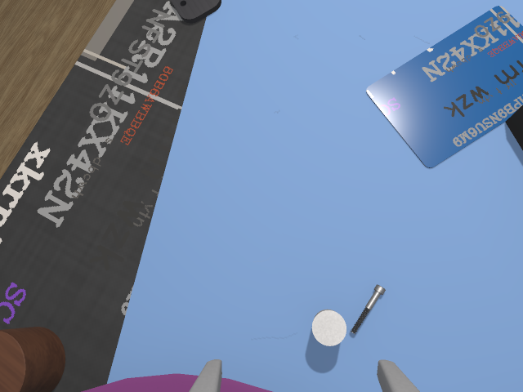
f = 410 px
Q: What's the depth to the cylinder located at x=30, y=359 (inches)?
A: 7.0in.
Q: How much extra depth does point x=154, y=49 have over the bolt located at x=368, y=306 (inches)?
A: 2.2in.
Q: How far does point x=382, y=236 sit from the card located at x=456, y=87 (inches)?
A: 3.4in.
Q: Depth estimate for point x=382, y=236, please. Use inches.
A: 7.7in.
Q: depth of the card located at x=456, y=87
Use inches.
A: 8.2in.
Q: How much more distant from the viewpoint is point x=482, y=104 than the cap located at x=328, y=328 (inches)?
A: 1.5in.
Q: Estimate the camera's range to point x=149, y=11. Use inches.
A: 9.7in.
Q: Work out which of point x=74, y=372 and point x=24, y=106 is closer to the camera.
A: Point x=74, y=372.
